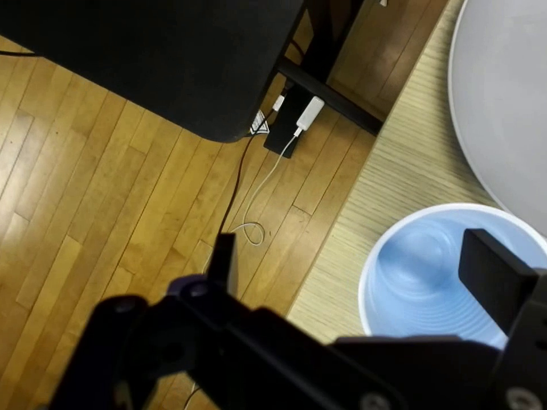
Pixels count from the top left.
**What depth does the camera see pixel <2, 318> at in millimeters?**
1217 millimeters

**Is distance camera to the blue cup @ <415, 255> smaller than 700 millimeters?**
yes

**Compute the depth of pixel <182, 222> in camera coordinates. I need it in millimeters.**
1096 millimeters

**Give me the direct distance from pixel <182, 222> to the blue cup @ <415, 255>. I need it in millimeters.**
862 millimeters

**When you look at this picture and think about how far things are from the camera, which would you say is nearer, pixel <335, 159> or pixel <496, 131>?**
pixel <496, 131>

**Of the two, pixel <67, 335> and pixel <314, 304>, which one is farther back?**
pixel <67, 335>

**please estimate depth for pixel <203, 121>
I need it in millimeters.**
278 millimeters

